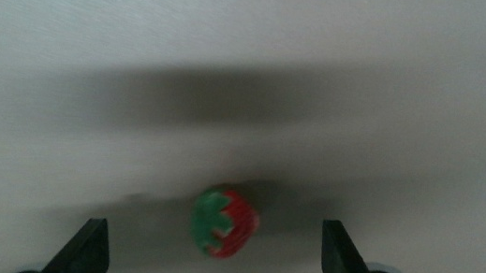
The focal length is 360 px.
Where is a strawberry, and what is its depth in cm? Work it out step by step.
Position in the image: (224, 220)
Edges: (197, 199), (243, 245)
Size in the image = √((243 - 197)² + (245 - 199)²) = 65 px
True size ≈ 3.0 cm
Depth = focal length · true size / size in the image = 360 · 3.0 / 65 = 16.6 cm
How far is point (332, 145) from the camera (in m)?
0.190
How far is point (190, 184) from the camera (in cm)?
18.2
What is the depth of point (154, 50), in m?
0.170
